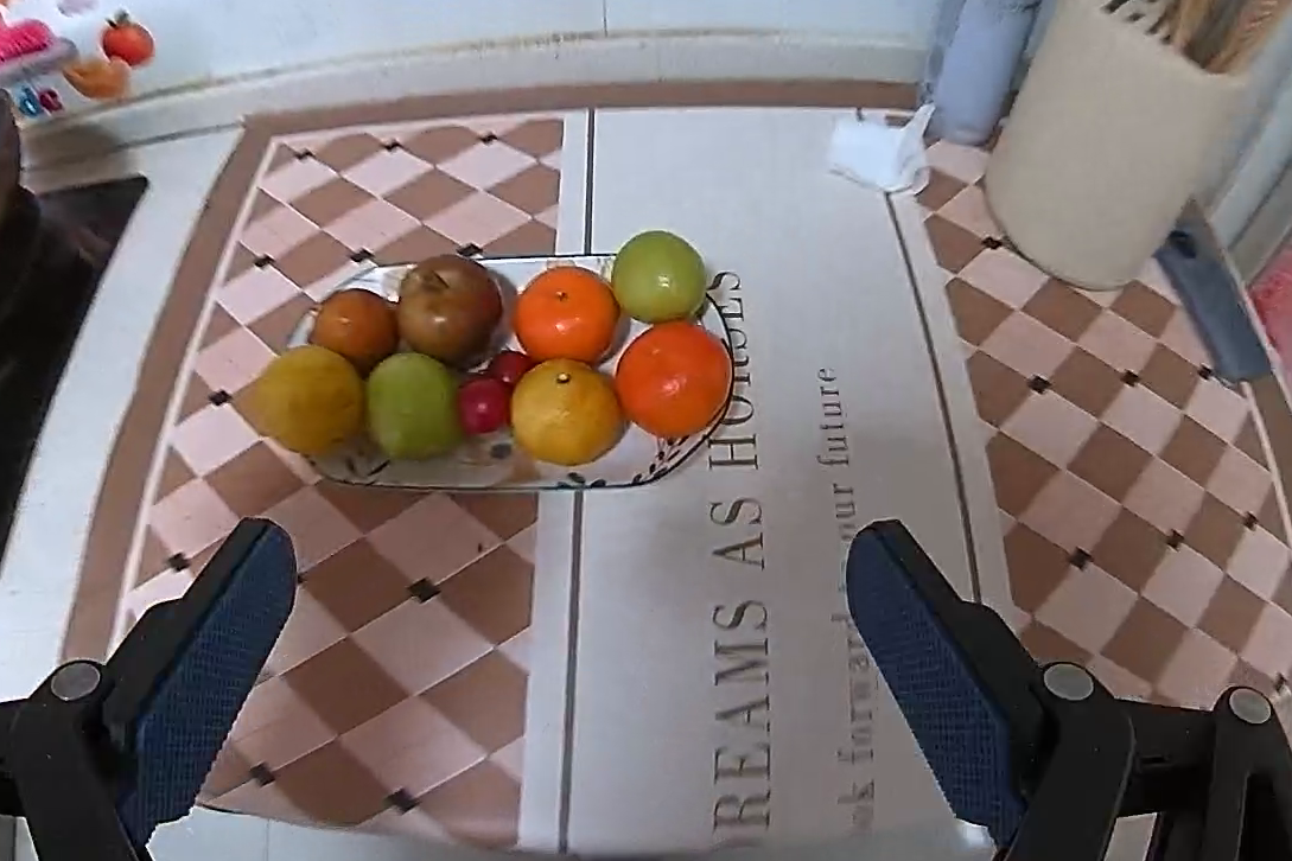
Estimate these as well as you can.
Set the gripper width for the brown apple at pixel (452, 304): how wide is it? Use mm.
I'd put it at 62 millimeters.
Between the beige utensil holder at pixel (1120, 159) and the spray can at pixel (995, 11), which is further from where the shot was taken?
The spray can is deeper.
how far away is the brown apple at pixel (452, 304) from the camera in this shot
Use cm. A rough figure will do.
I'd estimate 42 centimeters.
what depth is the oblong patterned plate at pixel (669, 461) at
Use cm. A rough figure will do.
That's 39 centimeters.
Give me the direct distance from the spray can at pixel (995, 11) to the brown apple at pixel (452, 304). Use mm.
It's about 436 millimeters.
